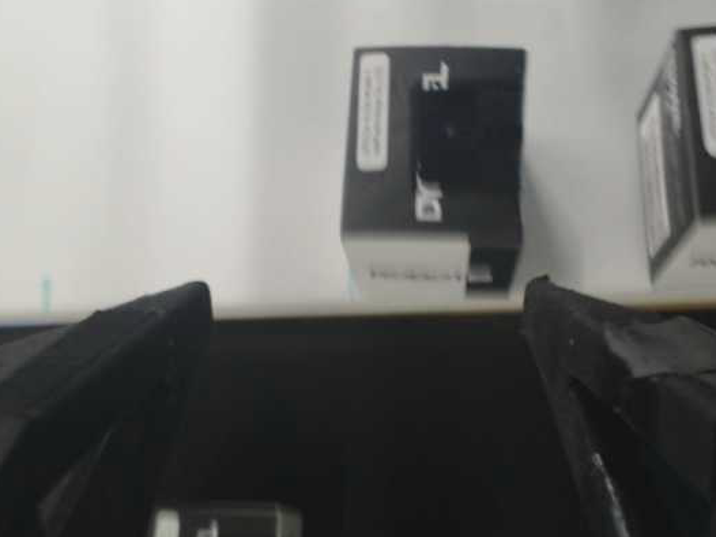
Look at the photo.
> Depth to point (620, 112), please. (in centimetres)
29.4
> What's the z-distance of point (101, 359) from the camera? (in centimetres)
10.7
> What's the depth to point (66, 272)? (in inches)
11.7
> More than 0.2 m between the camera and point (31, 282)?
Yes.
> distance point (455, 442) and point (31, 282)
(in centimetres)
18.1
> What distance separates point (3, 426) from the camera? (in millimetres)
86
